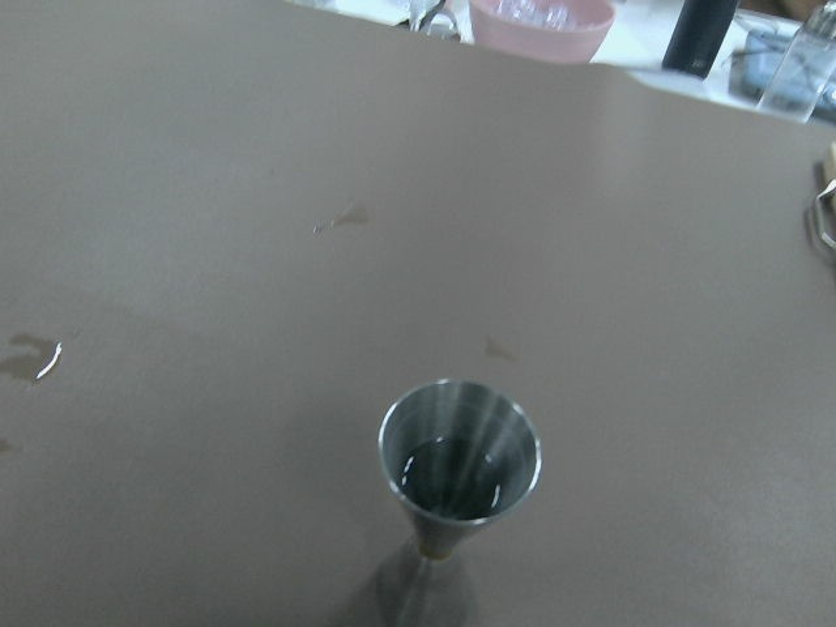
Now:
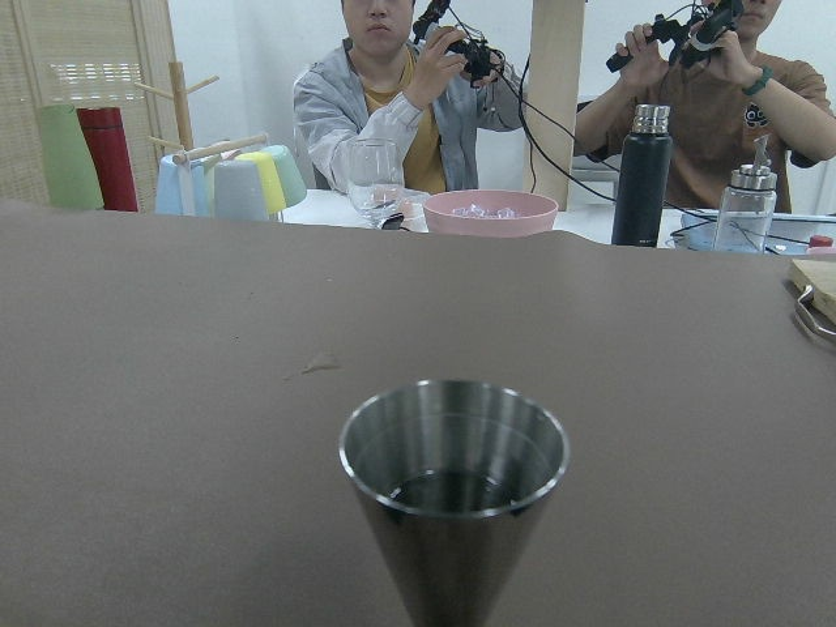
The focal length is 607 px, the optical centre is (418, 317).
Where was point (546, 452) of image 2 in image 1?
moved
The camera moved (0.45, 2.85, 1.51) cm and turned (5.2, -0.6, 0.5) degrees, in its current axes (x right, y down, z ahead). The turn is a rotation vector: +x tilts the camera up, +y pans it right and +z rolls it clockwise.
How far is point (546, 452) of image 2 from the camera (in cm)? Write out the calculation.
Match in image 1: it moved, so can't triangulate
Estimated depth ≈ 13.3 cm
